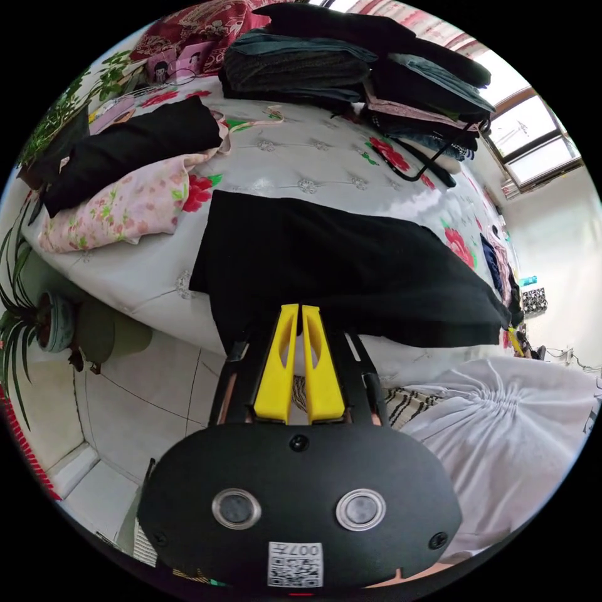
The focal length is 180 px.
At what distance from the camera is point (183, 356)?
94.6cm

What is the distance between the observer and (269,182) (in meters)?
0.258

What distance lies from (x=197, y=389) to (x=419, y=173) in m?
1.566

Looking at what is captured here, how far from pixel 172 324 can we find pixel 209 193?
20.6 centimetres

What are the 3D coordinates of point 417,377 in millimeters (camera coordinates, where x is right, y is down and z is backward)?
(225, 142, -290)

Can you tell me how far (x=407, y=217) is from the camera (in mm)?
355

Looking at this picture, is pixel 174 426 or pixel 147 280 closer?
pixel 147 280

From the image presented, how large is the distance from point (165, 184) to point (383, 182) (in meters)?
0.454

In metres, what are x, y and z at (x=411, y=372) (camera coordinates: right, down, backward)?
(0.205, 0.126, -0.287)

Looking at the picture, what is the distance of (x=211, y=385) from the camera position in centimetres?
96.8

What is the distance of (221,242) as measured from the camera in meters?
0.209

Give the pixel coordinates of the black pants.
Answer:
(338, 263)

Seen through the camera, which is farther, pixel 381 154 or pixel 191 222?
pixel 381 154

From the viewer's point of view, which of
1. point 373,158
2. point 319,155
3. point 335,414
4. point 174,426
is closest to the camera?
point 335,414

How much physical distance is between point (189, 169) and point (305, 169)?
0.213 m

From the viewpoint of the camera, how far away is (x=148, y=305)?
7.21 inches

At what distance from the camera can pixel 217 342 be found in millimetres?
217

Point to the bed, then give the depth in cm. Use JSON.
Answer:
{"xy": [283, 162], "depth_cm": 27.3}

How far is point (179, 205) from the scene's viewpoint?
7.07 inches
